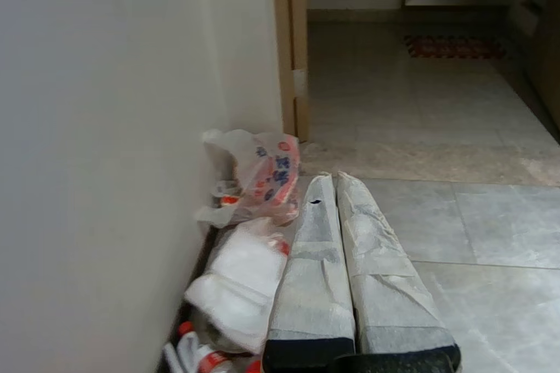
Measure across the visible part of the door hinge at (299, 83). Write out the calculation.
Physical size ≈ 9.4 cm
Edges: (299, 69), (299, 96)
Apparent size = 96 - 69 = 27 px
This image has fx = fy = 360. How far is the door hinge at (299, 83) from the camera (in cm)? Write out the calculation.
Distance = focal length · physical size / apparent size = 360 · 9.4 / 27 = 125.3 cm
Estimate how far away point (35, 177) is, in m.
0.429
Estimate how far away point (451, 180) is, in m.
1.281
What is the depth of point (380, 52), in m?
2.218
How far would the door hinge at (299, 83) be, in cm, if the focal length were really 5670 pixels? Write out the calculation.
Distance = focal length · physical size / apparent size = 5670 · 9.4 / 27 = 1974.0 cm
